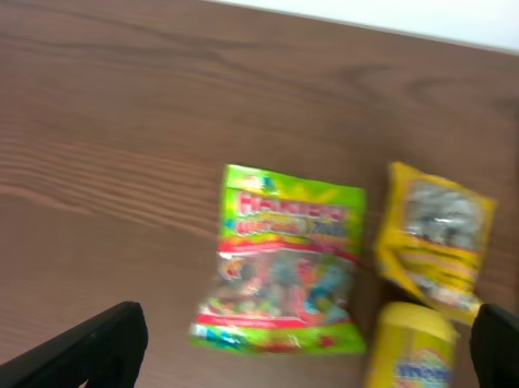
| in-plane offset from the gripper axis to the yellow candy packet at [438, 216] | Right: 12.4 centimeters, then down: 9.1 centimeters |
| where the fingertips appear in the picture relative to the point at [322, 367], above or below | Above |
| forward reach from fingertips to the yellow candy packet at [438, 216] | 22.2 centimeters |
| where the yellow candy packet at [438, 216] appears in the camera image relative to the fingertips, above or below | Above |
